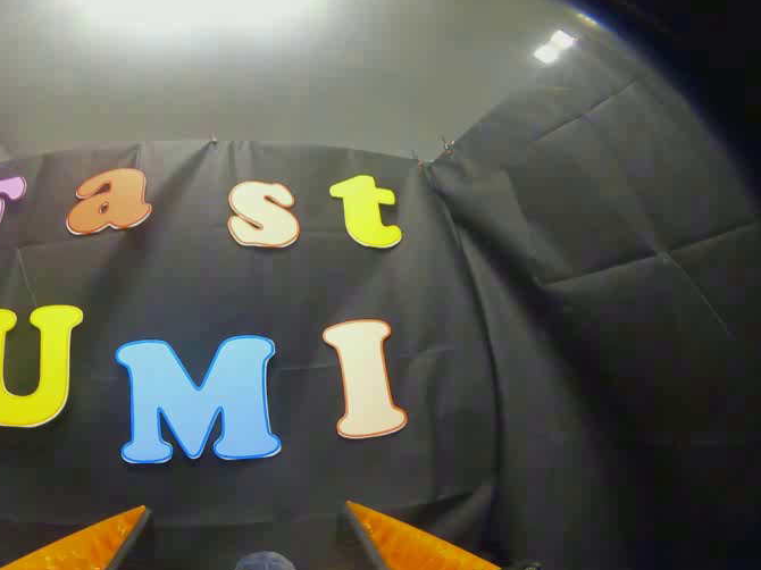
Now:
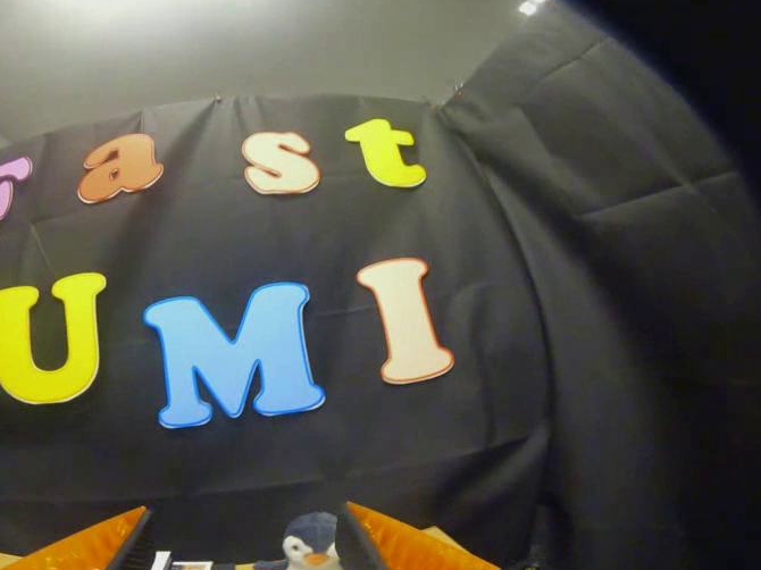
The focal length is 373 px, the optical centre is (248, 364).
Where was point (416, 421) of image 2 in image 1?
[365, 472]
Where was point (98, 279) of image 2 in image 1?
[75, 313]
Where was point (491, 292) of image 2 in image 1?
[449, 354]
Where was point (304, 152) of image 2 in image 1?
[288, 205]
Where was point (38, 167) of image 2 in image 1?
[31, 188]
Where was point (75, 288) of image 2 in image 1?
[52, 319]
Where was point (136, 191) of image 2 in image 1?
[123, 228]
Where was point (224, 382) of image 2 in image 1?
[186, 424]
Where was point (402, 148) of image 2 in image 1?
[383, 207]
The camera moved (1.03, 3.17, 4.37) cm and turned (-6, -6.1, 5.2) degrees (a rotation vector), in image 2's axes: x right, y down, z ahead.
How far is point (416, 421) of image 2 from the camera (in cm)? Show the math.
In image 1: (365, 472)
Lens distortion: too large to triangulate
Depth: about 73.7 cm
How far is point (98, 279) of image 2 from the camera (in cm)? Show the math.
In image 1: (75, 313)
Lens distortion: too large to triangulate
Depth: about 80.3 cm
